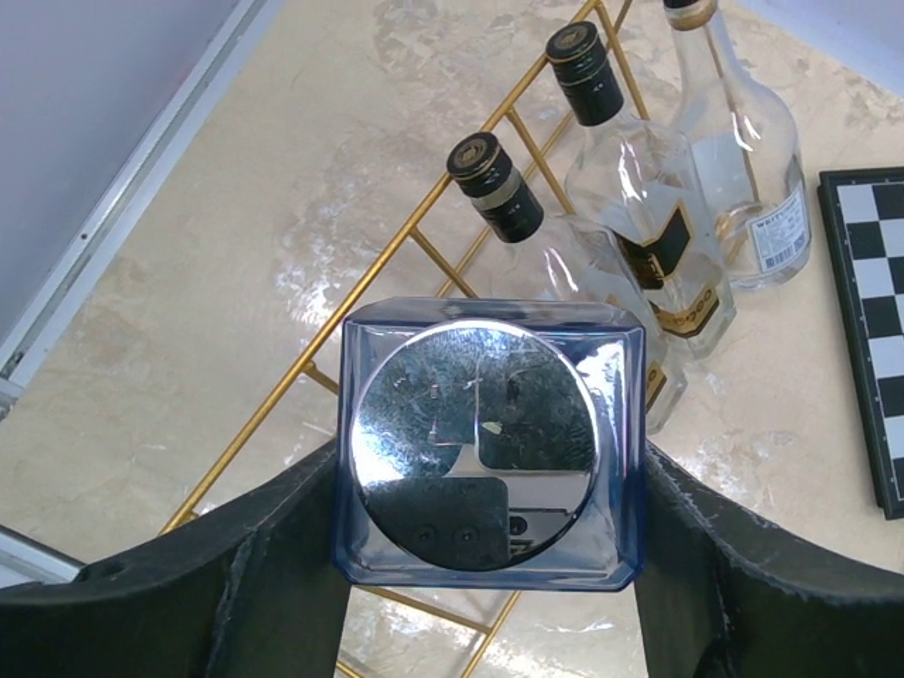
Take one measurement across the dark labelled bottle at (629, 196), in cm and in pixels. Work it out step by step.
Real size ≈ 7.4 cm
Edge pixels: (596, 221), (690, 151)
Size in pixels = √((690 − 596)² + (221 − 151)²) = 117 px
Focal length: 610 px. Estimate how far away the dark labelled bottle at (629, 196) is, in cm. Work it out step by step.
Depth = focal length × real size ÷ size in pixels = 610 × 7.4 ÷ 117 = 38.6 cm
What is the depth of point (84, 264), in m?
0.484
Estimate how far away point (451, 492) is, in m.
0.108
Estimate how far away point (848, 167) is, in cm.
58.6
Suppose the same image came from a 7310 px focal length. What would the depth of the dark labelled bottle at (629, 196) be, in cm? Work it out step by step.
Depth = focal length × real size ÷ size in pixels = 7310 × 7.4 ÷ 117 = 462.3 cm
